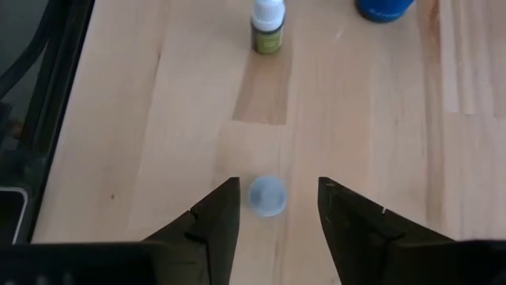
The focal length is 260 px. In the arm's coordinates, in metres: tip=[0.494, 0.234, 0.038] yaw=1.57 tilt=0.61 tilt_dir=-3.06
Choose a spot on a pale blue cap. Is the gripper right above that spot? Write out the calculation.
Pale blue cap: at (266, 196)
Going straight down, the gripper lands at: (280, 191)
Offset right in the picture ≈ -0.008 m
Offset up in the picture ≈ -0.003 m
Picture right, in the arm's axes = (cos(yaw), sin(yaw)) = (cos(1.57), sin(1.57)) = (0.001, 1.000)
Picture up, in the arm's axes = (-sin(yaw), cos(yaw)) = (-1.000, 0.001)
Move = offset right × picture right + offset up × picture up = -0.008 × (0.001, 1.000) + (-0.003) × (-1.000, 0.001) = (0.003, -0.008) m
Target = tip + move = (0.494, 0.234) + (0.003, -0.008) = (0.497, 0.226) m
Distance to move = √(0.003² + (-0.008)²) = 0.009 m
Lined up (within 0.02 m)? 0.009 < 0.02, so yes
